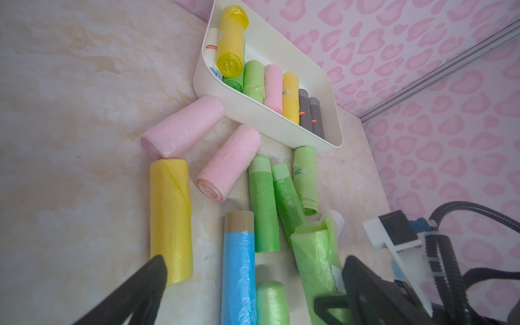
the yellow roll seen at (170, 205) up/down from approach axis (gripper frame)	down 0.05 meters
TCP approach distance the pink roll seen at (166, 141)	0.15 meters
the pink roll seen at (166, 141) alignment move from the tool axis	left 0.11 meters, up 0.01 meters
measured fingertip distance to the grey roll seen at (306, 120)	0.40 meters
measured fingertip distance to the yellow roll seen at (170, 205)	0.15 meters
